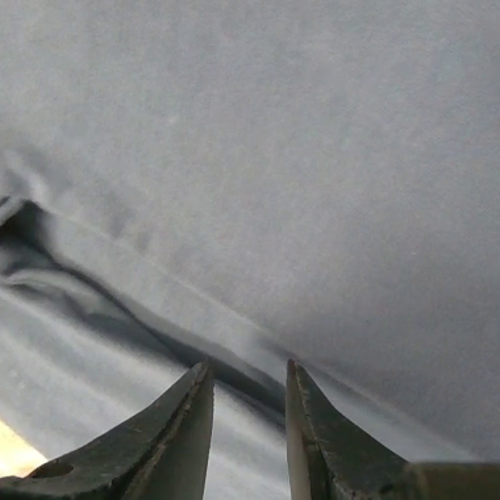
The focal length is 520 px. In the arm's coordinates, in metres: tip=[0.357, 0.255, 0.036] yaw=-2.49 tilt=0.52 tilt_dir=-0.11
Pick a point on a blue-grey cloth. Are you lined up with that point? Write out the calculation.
Blue-grey cloth: at (408, 196)
Going straight down, the gripper lands at: (269, 347)
Gap right in the image ≈ 0.035 m
Gap up in the image ≈ 0.053 m
Image right, in the arm's axes = (cos(yaw), sin(yaw)) = (cos(-2.49), sin(-2.49)) = (-0.795, -0.606)
Image up, in the arm's axes = (-sin(yaw), cos(yaw)) = (0.606, -0.795)
Move = gap right * image right + gap up * image up = 0.035 * (-0.795, -0.606) + 0.053 * (0.606, -0.795) = (0.004, -0.063) m
Target = tip + move = (0.357, 0.255) + (0.004, -0.063) = (0.361, 0.192) m
Length of the move = sqrt(0.004^2 + (-0.063)^2) = 0.063 m
Lined up (within 0.02 m)? 0.063 >= 0.02, so no
